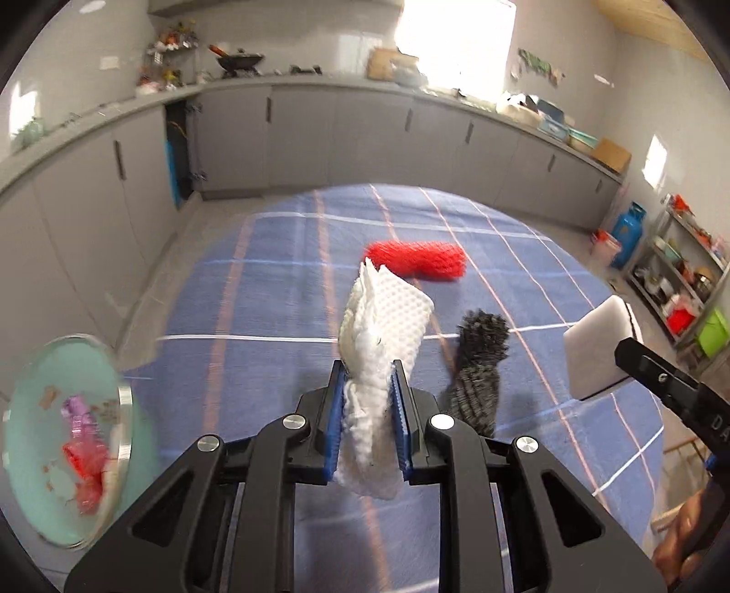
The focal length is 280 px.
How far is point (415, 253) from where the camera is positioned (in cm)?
27.8

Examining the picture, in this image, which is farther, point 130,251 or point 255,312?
point 130,251

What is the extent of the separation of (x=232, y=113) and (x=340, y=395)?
1.692 metres

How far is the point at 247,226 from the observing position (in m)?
0.300

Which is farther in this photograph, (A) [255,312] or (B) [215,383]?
(A) [255,312]

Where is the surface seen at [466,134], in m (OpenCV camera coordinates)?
(0.642, -1.059, 1.500)

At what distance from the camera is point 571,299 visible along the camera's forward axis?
1.015 ft

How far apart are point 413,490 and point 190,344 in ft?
0.599

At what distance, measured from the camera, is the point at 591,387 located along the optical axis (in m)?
0.127

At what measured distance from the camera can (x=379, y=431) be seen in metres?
0.093

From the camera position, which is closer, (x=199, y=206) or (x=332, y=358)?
(x=332, y=358)

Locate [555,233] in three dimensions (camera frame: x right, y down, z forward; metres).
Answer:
(1.646, -0.580, 1.995)

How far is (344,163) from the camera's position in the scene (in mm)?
1563

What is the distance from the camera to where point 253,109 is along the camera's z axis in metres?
1.203

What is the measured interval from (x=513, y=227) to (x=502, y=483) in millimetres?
450

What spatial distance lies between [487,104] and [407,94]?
98.4 centimetres

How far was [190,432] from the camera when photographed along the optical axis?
134mm
